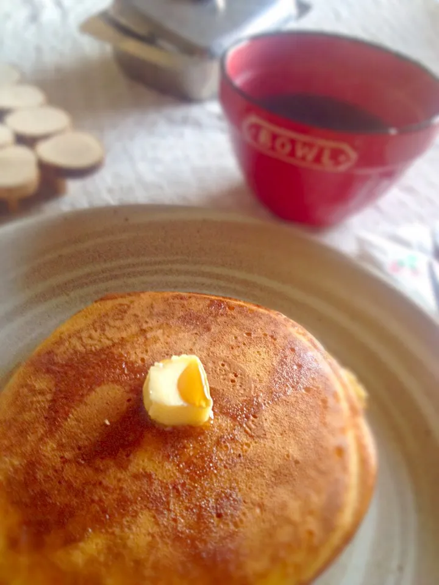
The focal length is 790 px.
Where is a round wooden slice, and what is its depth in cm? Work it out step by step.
Pixel: (71, 153)
Endpoints: (35, 151), (103, 155)
Span in pixels = sqrt((103 - 35)^2 + (155 - 151)^2) = 68 px
Real span: about 3.2 cm
Distance from the camera = focal length * real span / span in pixels = 790 * 3.2 / 68 = 37.2 cm
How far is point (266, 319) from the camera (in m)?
0.29
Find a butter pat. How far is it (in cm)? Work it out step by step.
Pixel: (178, 392)
Endpoints: (167, 359), (188, 424)
Span in pixels = sqrt((188 - 167)^2 + (424 - 359)^2) = 68 px
Real span: about 2.3 cm
Distance from the camera = focal length * real span / span in pixels = 790 * 2.3 / 68 = 26.7 cm
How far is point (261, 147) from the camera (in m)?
0.34
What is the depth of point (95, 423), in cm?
26.9
